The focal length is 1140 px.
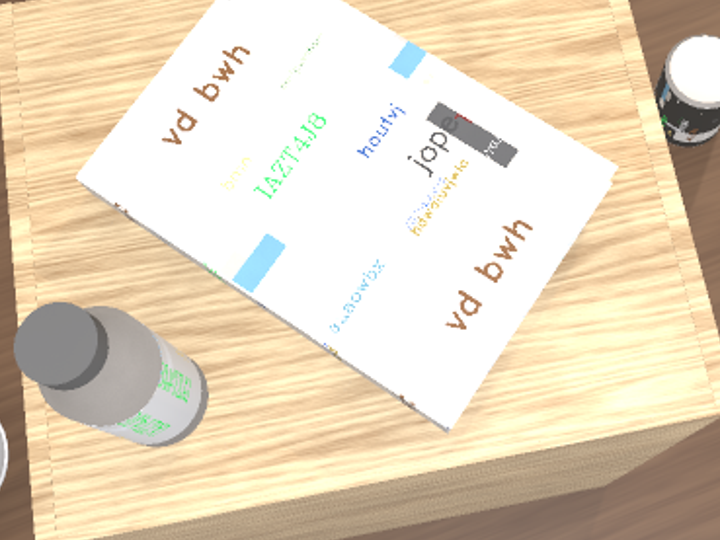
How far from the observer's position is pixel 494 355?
1.779 feet

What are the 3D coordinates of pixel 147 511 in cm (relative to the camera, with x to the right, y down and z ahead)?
(-9.7, 11.1, 54.2)

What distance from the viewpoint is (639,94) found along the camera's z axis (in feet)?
1.863

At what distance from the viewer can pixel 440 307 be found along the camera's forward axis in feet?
1.725

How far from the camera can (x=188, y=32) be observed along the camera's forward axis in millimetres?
601

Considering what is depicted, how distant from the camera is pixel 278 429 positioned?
1.788 ft

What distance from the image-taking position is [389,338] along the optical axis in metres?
0.525

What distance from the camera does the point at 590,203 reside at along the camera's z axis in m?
0.531

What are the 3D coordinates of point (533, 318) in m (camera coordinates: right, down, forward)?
(0.084, 0.023, 0.546)

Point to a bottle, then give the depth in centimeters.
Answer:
[112,373], 43.6 centimeters

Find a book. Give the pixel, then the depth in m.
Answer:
(350,186), 0.544 m

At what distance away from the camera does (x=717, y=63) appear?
101.7 centimetres
